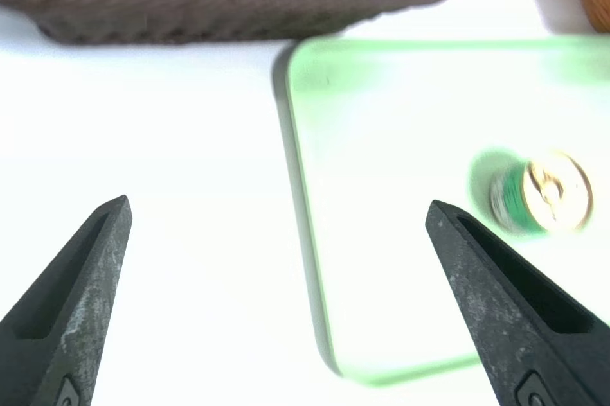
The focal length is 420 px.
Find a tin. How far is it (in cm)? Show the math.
Location: (539, 190)
Opposite edges: (490, 199), (591, 188)
Apparent span = sqrt((591 - 490)^2 + (199 - 188)^2) = 102 px
Real span ≈ 7.6 cm
Depth = focal length * real span / apparent span = 420 * 7.6 / 102 = 31.3 cm
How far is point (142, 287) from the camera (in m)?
0.274
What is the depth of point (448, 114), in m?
0.350
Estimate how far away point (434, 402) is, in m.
0.304
